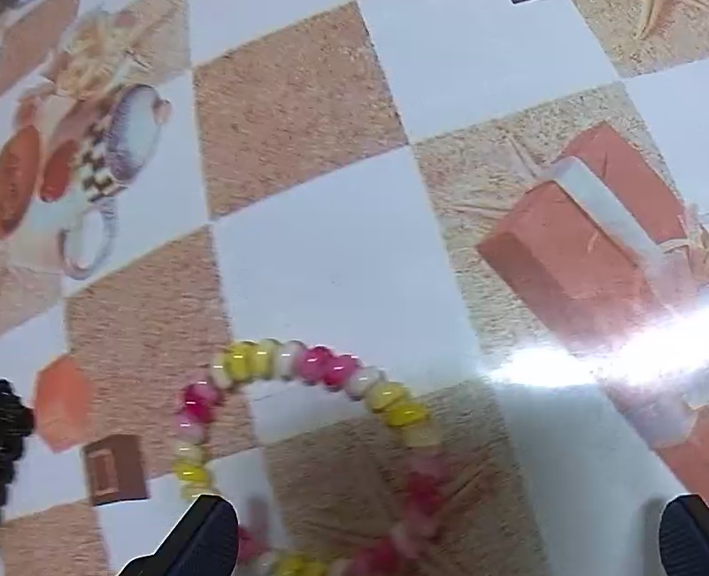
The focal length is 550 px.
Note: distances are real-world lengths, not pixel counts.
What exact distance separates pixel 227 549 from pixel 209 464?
37 millimetres

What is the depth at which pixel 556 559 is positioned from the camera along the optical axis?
0.111m

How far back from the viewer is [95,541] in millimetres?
147

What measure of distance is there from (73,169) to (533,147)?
0.541ft

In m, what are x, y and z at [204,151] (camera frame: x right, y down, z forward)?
(-0.050, -0.045, 0.170)

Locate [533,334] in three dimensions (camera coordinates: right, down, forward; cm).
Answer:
(4.3, 1.1, 12.7)

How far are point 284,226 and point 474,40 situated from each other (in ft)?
0.266

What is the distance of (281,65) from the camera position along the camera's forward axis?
6.75 inches

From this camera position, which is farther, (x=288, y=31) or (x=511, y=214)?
(x=288, y=31)

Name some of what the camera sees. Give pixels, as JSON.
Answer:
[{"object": "beaded bracelet", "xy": [306, 465]}]

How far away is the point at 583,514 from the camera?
0.112 meters

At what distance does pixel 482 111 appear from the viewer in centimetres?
14.6

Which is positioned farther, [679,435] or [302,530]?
[302,530]

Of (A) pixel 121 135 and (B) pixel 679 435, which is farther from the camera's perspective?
(A) pixel 121 135

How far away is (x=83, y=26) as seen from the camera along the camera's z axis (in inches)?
8.62

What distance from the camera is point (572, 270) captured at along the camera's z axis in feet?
0.419

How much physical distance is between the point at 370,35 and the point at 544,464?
139 mm

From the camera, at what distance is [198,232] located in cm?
16.2
